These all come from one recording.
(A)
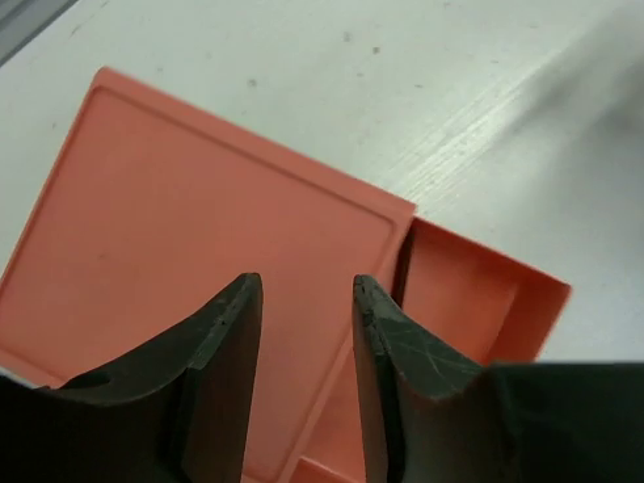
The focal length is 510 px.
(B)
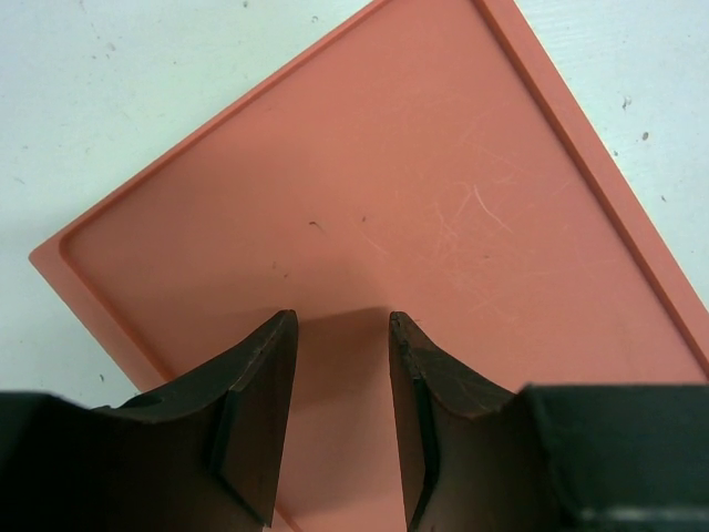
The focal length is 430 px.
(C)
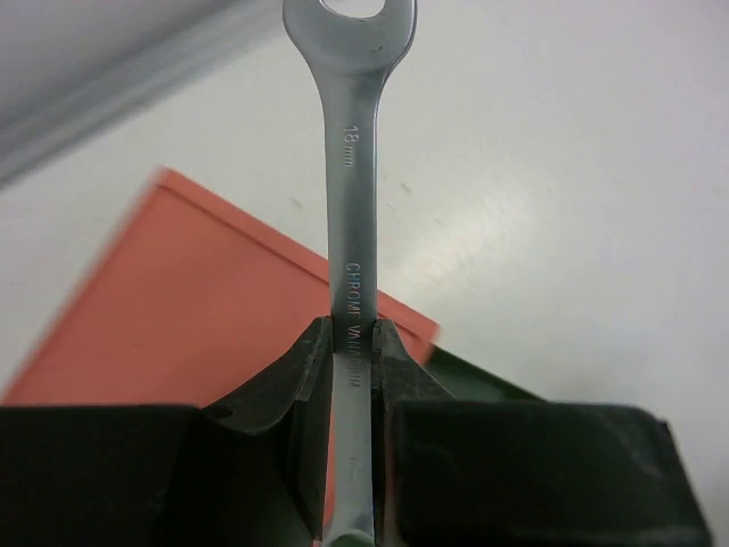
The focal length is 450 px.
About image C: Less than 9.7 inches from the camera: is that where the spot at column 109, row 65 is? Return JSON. {"estimate": false}
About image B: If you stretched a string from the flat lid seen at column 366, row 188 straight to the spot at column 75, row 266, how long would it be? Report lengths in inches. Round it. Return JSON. {"estimate_in": 4}
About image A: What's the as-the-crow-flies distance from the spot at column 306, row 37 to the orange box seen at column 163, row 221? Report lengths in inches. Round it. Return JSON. {"estimate_in": 9}
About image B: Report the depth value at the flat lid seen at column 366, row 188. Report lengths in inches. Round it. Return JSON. {"estimate_in": 6}
